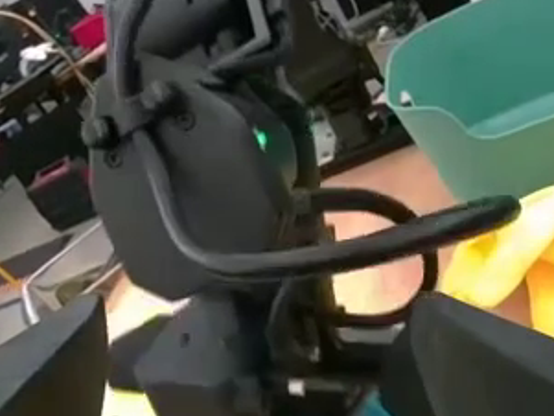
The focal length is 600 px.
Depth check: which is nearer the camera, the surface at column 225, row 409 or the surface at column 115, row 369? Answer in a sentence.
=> That would be the surface at column 225, row 409.
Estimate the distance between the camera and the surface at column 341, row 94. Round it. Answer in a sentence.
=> The depth is 69 centimetres.
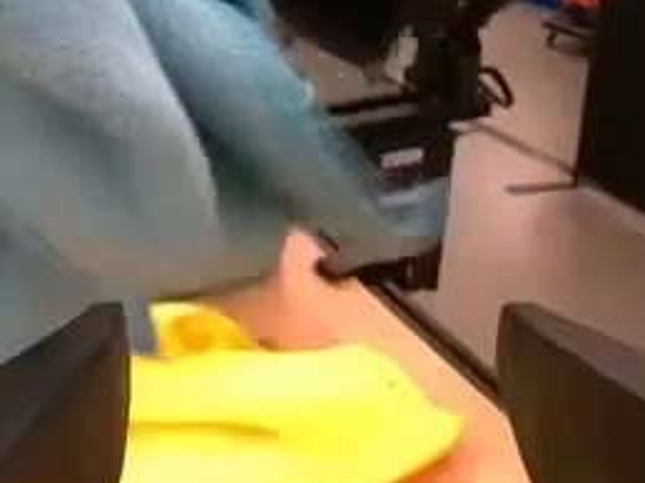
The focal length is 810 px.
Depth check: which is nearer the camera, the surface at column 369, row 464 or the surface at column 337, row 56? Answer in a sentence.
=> That would be the surface at column 337, row 56.
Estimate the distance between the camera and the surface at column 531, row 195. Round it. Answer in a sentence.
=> The depth is 252 centimetres.
